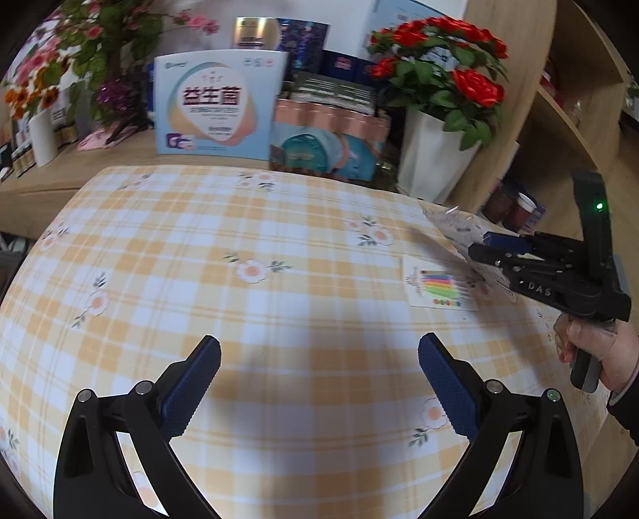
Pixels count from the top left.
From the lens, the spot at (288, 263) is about 25.3 cm away.
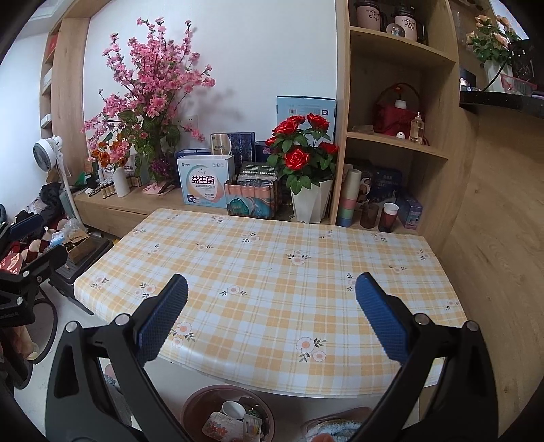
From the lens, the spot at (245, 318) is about 43.5 cm away.
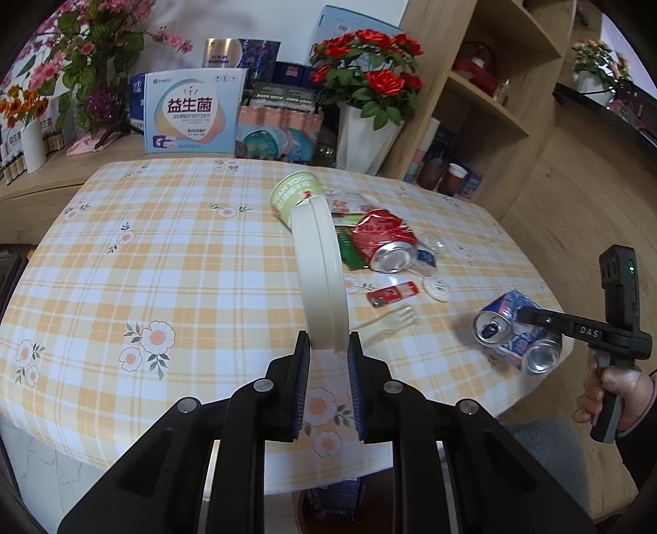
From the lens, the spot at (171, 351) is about 20.7 cm away.
